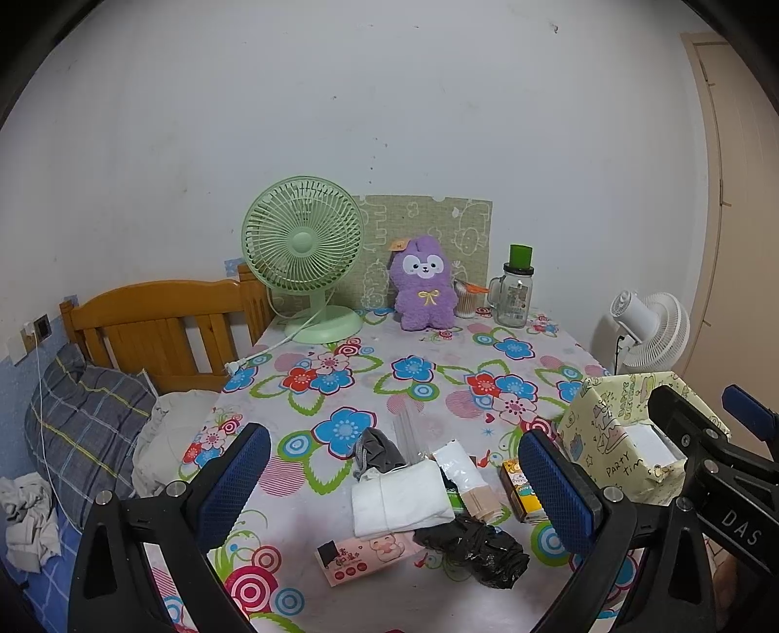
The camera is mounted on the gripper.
Question: The purple plush — how wide is it in reality?
A: 2.9 inches B: 1.0 inches C: 1.7 inches D: 4.7 inches
Answer: D

Question: Which of the green desk fan located at (x=301, y=240) and the green lid is at the greater distance from the camera?
A: the green desk fan B: the green lid
Answer: B

Question: what depth is the yellow cartoon-print fabric box at
A: 51.8 inches B: 24.9 inches C: 11.9 inches
Answer: C

Question: For this image, determine the depth of the white floor fan located at (x=650, y=352).
A: 24.6 inches B: 189.7 inches C: 96.0 inches D: 48.6 inches
Answer: A

Question: Estimate the camera's range to the purple plush.
A: 40.0 inches B: 24.8 inches
Answer: B

